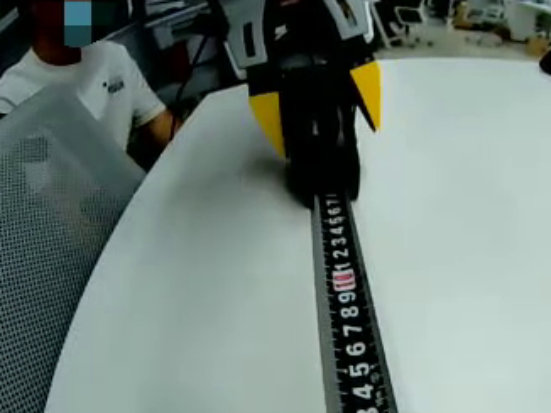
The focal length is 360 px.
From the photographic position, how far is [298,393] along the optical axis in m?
0.140

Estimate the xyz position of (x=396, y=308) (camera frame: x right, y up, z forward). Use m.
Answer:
(0.058, -0.049, 0.160)

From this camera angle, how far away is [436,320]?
0.484 ft

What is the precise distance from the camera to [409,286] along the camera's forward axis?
0.554 feet

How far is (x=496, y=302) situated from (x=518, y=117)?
246mm

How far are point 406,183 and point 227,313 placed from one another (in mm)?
151

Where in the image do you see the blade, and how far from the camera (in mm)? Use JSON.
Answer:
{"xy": [347, 334], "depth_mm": 147}

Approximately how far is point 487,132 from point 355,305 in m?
0.224

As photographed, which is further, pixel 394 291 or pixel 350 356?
pixel 394 291

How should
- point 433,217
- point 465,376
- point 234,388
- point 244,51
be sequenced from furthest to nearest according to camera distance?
point 244,51 → point 433,217 → point 234,388 → point 465,376

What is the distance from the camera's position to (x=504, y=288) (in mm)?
149

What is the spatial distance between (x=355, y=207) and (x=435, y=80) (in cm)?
30.3

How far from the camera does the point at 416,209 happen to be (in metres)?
0.217

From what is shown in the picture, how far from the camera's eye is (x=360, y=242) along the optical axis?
205mm

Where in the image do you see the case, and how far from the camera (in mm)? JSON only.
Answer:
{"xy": [321, 148], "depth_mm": 234}

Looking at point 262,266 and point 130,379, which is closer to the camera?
point 130,379

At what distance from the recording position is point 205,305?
199 millimetres

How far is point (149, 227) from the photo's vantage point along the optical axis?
0.950 ft

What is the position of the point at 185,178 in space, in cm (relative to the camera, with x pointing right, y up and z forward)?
(-9.0, 2.9, 34.5)
